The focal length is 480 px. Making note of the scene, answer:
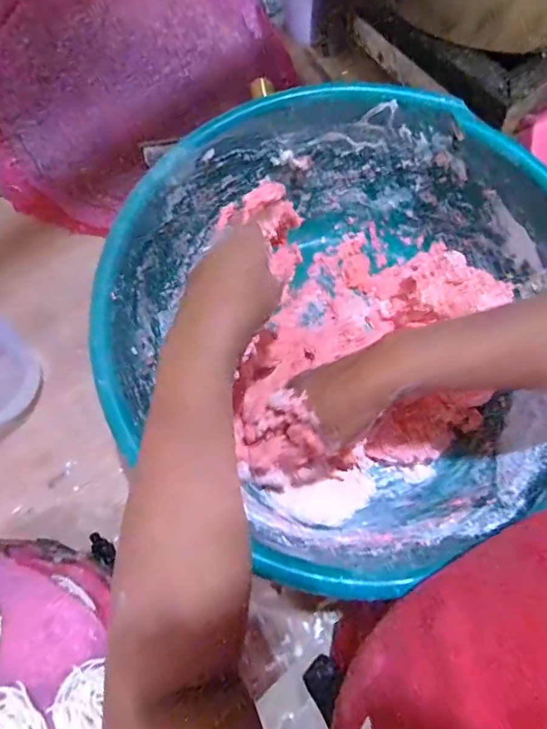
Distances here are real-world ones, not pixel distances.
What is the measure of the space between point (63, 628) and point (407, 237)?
1.731 feet

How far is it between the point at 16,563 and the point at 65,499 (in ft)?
0.316

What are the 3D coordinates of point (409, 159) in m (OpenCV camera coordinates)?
(0.149, -0.224, 0.500)

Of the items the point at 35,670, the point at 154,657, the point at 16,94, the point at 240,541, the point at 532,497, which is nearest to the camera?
the point at 154,657

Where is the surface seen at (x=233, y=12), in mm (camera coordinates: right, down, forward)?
(-57, -512, 658)

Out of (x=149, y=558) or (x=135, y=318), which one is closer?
(x=149, y=558)

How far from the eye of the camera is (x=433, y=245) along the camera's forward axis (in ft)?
1.844

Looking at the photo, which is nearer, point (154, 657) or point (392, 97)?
point (154, 657)

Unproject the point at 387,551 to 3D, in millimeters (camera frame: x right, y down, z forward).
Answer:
(90, 144, 386)

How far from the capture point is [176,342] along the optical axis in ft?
1.133

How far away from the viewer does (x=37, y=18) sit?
21.46 inches

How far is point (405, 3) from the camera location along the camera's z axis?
0.472 meters

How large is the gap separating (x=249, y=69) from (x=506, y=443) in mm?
634

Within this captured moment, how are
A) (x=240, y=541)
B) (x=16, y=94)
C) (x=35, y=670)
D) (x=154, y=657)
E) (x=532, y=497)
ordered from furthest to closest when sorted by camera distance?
(x=16, y=94)
(x=35, y=670)
(x=532, y=497)
(x=240, y=541)
(x=154, y=657)

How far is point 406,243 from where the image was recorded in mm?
580

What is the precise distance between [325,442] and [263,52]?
62.0 cm

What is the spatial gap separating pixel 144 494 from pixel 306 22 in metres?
0.687

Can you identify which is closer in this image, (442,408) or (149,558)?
(149,558)

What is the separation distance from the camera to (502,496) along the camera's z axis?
400 millimetres

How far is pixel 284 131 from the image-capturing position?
0.477m

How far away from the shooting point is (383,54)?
25.00 inches

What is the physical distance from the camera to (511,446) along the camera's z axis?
0.449 m

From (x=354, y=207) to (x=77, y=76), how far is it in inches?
15.63
